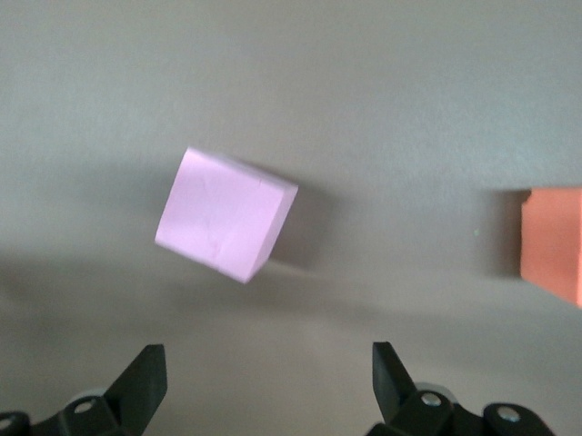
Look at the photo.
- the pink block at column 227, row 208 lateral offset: Left: 0.028 m.
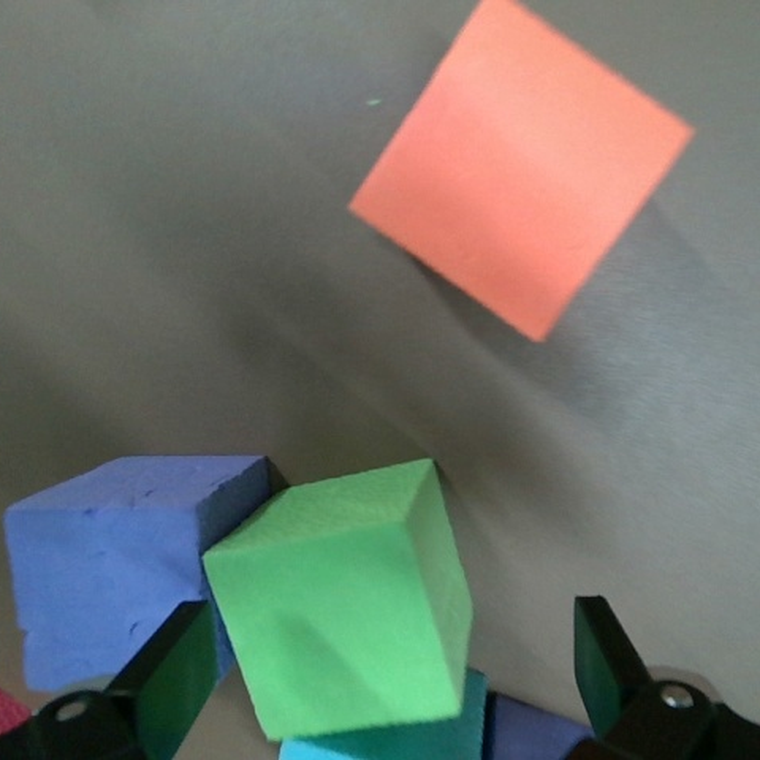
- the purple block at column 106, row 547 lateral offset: Left: 0.085 m.
